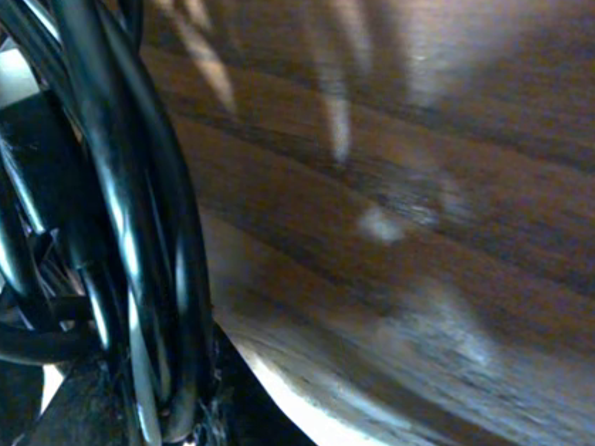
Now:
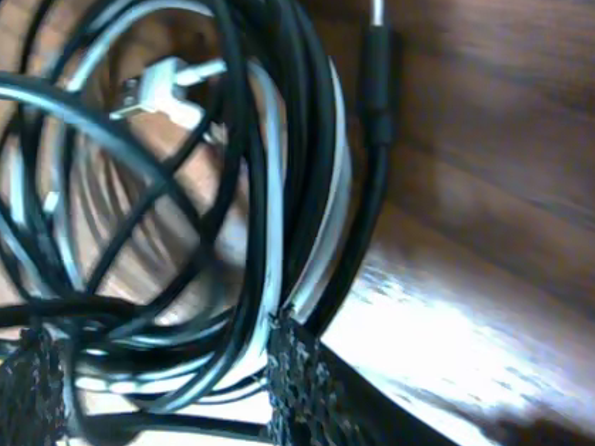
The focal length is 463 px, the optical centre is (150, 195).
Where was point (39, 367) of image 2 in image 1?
on the gripper
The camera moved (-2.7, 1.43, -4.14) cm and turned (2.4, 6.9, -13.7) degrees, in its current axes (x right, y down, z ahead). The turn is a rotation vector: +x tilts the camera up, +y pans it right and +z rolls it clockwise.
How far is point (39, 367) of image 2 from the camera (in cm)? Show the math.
Same point in image 1: it moves with the camera, so can't triangulate
Depth ≈ 8.7 cm
